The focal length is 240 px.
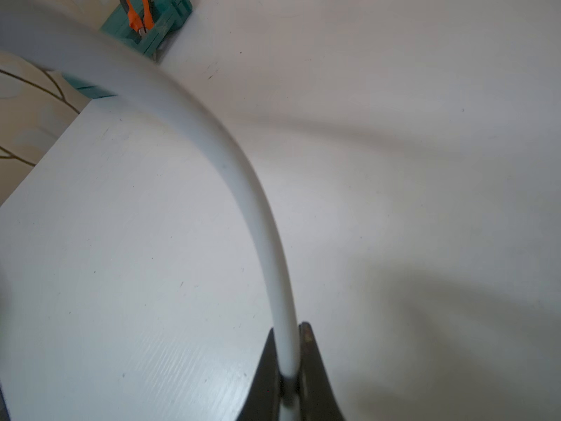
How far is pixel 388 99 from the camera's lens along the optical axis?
22.8cm

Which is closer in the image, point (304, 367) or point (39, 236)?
point (304, 367)

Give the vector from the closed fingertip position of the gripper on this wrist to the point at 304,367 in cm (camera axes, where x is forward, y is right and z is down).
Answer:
(-2.3, 0.5, -0.4)

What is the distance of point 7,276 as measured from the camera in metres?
0.337

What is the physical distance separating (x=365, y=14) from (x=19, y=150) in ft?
2.319

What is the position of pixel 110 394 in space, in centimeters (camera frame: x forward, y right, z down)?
(20.9, -14.7, 14.8)

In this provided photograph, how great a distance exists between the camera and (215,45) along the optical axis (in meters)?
0.398

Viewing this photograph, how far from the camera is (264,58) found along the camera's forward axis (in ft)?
1.091

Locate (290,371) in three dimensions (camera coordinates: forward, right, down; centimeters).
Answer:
(7.3, 0.3, 4.6)

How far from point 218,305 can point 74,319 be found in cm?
18.0

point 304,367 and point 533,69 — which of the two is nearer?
point 304,367

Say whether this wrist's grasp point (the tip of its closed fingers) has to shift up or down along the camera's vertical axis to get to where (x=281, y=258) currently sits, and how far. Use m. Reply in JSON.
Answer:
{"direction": "up", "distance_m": 0.037}

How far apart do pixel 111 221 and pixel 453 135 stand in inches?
15.03

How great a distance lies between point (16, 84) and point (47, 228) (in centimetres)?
35.1

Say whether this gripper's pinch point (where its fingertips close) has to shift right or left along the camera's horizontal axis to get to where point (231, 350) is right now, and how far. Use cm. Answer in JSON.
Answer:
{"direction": "left", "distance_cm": 4.1}

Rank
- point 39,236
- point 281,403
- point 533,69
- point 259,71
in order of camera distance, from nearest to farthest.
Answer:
point 281,403 → point 533,69 → point 259,71 → point 39,236

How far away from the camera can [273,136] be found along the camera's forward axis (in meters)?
0.262

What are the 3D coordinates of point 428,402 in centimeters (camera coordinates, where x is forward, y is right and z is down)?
(13.4, 8.4, 10.2)

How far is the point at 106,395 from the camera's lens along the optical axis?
0.210m

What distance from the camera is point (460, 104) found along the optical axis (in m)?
0.200

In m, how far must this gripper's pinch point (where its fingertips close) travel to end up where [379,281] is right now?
0.098

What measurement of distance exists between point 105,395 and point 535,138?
1.297ft

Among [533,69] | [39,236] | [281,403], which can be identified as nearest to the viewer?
[281,403]

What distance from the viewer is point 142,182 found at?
0.314 m

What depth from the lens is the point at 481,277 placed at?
0.147 meters

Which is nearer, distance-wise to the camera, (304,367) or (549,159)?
(304,367)
